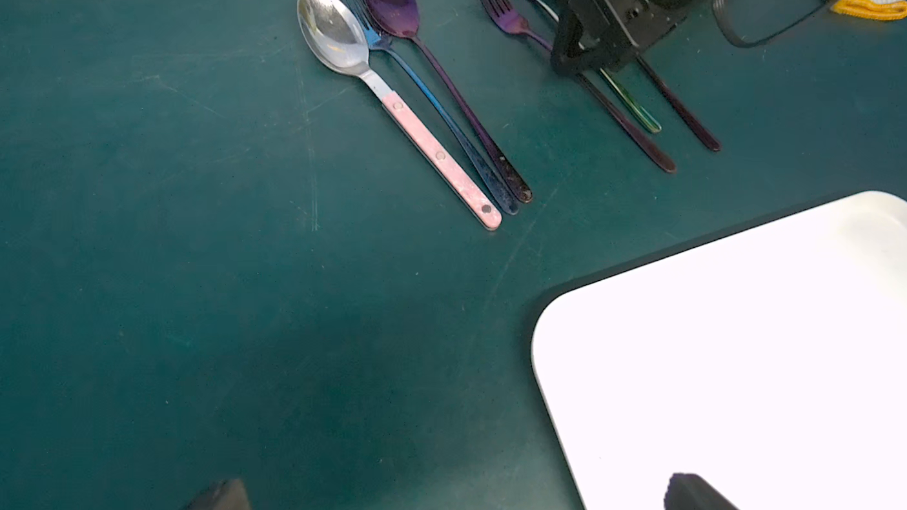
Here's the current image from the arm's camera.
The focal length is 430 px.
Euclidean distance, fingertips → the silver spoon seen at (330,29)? Distance is 11.6 in.
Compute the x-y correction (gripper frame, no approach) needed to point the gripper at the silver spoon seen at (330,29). Aligning the claw with the silver spoon seen at (330,29) in gripper coordinates takes 3.5 in left and 2.7 in up.
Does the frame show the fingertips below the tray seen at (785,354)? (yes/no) Yes.
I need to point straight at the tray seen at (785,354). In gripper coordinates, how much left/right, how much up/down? In the gripper's frame, pointing the fingers straight at the tray seen at (785,354) calls for a shift of 7.9 in right and 3.7 in down.
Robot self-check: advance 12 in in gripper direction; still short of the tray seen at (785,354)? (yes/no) no
